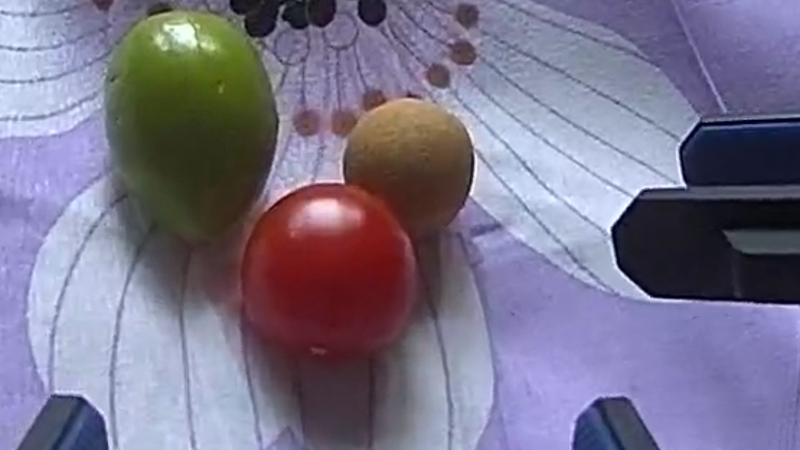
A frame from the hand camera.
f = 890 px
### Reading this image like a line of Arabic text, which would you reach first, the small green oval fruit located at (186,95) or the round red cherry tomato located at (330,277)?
the round red cherry tomato

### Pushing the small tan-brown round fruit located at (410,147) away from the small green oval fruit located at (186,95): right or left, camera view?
right

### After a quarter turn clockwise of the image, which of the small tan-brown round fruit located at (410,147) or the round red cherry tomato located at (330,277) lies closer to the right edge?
the small tan-brown round fruit

